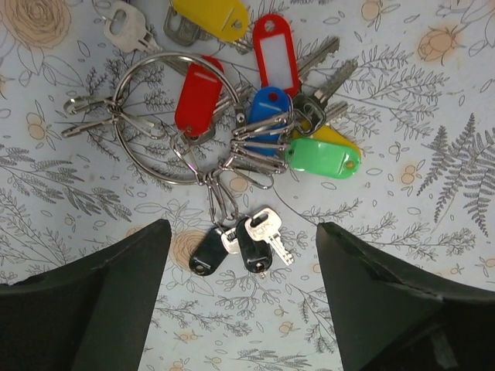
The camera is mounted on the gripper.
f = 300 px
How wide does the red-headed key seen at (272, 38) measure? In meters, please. 0.022 m.
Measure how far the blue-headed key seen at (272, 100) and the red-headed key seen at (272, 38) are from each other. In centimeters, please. 3.5 cm.
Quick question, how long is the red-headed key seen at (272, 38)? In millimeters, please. 41 mm.
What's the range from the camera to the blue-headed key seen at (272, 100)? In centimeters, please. 18.1 cm.
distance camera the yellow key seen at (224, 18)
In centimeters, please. 16.8 cm.
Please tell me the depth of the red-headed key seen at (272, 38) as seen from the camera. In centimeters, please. 17.3 cm.
